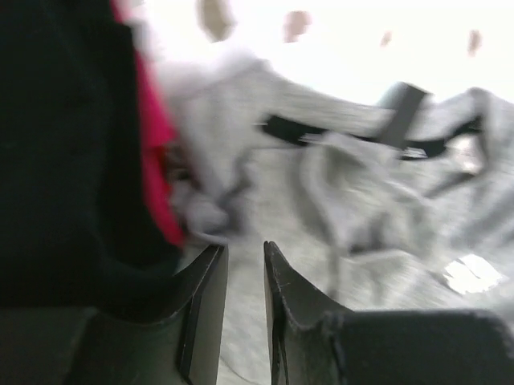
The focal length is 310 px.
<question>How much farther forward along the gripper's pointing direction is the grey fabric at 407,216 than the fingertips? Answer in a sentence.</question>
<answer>It's 1.8 cm.</answer>
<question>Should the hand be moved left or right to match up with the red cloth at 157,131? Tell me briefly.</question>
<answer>Should be left.</answer>
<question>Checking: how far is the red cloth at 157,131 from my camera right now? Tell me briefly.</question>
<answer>Maybe 12.7 cm.</answer>
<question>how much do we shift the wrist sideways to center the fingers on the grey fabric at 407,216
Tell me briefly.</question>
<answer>Roughly 8.3 cm right for the grey fabric at 407,216.</answer>
